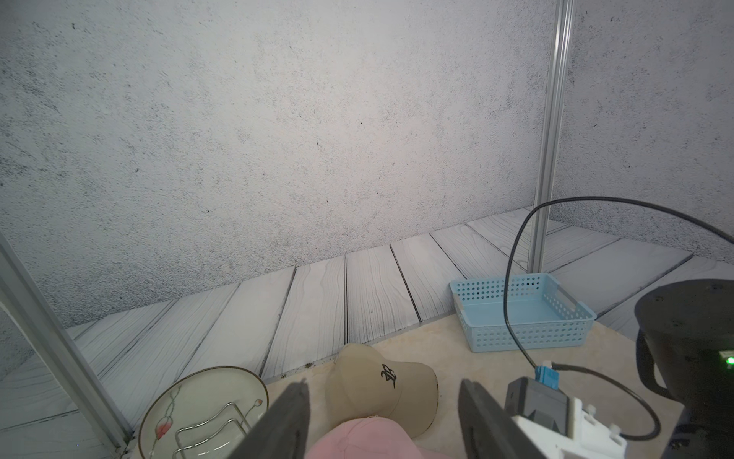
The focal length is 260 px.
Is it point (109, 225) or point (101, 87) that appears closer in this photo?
point (101, 87)

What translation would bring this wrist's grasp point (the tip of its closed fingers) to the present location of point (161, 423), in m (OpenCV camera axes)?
(-0.311, 0.193, 0.275)

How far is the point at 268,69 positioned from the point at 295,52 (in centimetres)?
6.3

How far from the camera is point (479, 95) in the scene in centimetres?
66.7

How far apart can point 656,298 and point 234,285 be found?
64.9 centimetres

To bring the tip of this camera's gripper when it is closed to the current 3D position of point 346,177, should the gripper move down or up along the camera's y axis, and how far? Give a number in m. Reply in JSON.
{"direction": "up", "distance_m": 0.197}

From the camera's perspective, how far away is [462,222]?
0.764 meters

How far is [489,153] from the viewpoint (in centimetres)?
72.8

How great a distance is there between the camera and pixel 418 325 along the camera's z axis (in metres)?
0.708

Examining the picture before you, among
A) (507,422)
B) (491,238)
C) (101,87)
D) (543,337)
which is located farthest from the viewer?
(491,238)

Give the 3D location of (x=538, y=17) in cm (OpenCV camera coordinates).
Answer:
(41.7, -54.3, 65.9)

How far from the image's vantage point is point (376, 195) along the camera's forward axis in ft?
2.140

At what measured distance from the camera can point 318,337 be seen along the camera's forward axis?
25.57 inches

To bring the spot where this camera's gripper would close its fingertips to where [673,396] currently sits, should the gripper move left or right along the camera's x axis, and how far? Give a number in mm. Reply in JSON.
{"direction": "right", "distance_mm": 196}

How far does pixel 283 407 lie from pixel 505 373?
0.615 meters

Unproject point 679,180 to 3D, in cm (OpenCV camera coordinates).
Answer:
(63.5, -12.6, 53.7)

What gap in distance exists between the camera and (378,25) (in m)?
0.541

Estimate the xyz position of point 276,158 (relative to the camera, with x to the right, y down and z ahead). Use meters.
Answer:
(-0.214, -0.173, 0.557)

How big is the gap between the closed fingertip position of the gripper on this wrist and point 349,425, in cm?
37.4

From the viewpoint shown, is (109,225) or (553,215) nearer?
(109,225)

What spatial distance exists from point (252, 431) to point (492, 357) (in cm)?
65.1

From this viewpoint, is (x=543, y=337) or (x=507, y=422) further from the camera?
(x=543, y=337)

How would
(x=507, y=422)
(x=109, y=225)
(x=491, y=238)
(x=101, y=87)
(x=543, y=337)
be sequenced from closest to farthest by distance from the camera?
(x=507, y=422), (x=101, y=87), (x=109, y=225), (x=543, y=337), (x=491, y=238)

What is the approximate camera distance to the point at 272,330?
60.0 cm

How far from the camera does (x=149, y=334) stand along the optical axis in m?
0.528

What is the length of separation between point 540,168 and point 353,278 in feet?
2.081

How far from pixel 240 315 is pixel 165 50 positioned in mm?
489
